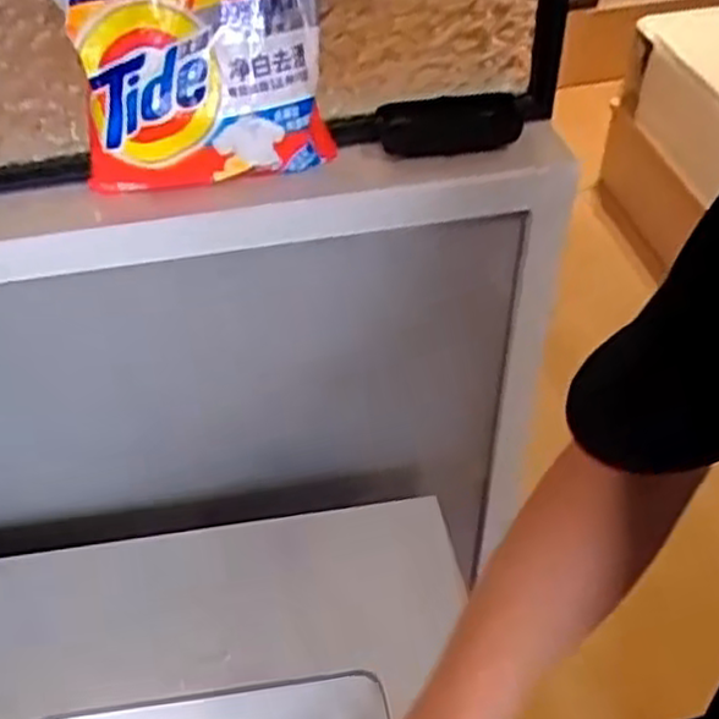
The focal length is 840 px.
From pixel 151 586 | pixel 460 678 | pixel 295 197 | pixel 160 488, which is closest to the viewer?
pixel 460 678

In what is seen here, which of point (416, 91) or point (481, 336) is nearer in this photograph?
point (416, 91)

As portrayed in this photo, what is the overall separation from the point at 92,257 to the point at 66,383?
0.126 meters

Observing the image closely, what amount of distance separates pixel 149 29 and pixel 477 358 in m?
0.391

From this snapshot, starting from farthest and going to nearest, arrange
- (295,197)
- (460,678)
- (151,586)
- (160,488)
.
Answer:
(160,488) > (151,586) > (295,197) > (460,678)

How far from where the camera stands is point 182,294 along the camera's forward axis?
0.687 m

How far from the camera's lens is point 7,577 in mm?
734

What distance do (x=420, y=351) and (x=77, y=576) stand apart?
379 millimetres

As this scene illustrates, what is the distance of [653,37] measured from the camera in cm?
231.8

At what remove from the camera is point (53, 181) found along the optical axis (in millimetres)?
680

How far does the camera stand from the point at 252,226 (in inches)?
26.01

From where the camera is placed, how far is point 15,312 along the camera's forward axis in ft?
2.181

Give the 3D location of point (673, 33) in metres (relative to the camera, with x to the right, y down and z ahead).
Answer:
(0.775, -0.794, 2.341)

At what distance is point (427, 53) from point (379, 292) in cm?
18.1

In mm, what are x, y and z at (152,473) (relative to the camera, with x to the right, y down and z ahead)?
(-203, 112, 801)

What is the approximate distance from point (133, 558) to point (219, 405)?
0.166m

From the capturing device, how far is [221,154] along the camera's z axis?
2.163 feet

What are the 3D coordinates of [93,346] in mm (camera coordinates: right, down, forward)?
(-224, -10, 700)

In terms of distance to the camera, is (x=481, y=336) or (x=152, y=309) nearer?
(x=152, y=309)

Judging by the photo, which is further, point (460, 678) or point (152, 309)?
point (152, 309)

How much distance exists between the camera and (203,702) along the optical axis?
2.159 ft

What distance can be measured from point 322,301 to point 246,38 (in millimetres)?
206

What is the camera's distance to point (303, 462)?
83.9cm
